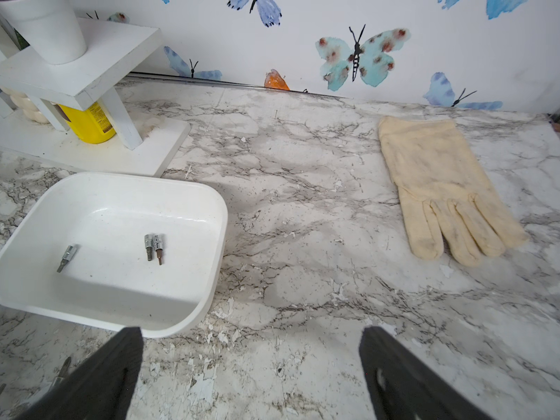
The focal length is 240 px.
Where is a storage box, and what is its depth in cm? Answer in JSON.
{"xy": [221, 232], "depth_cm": 25.6}
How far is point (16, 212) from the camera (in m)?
0.37
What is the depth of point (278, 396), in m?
0.23
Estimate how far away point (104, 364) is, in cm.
7.5
